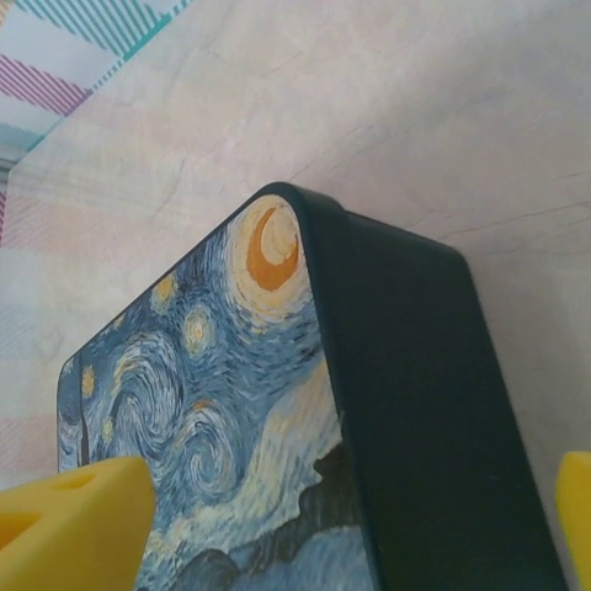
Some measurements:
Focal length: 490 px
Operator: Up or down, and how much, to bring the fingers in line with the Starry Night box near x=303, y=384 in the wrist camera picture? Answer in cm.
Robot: A correction of 1.0 cm up.
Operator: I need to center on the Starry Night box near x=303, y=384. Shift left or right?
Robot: Left!
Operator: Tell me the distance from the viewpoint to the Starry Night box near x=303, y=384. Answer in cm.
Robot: That's 10.3 cm.
